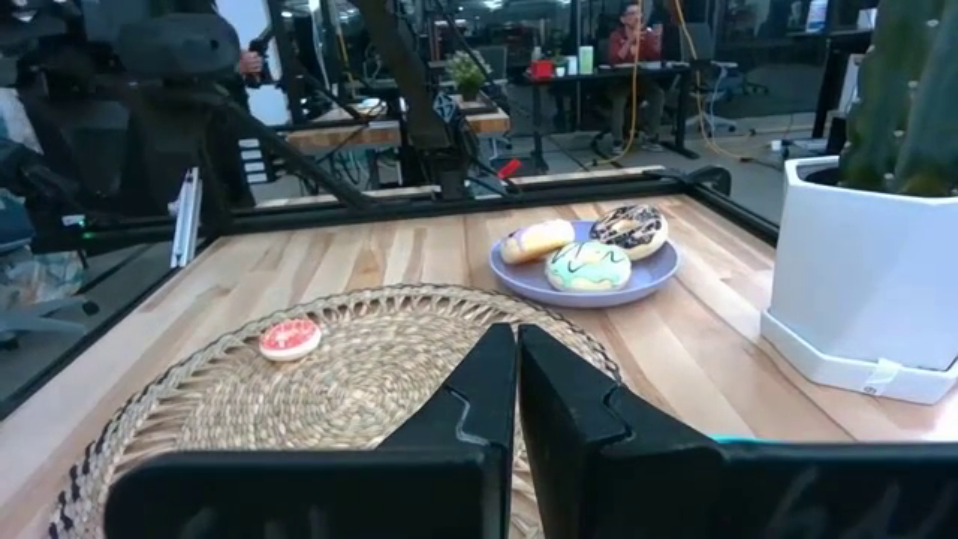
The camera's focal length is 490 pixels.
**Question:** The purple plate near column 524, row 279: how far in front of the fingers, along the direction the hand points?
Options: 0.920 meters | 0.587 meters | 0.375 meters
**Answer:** 0.375 meters

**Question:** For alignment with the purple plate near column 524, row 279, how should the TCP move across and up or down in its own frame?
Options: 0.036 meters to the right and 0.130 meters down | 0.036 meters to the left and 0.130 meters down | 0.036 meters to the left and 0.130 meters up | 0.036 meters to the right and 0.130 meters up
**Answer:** 0.036 meters to the right and 0.130 meters down

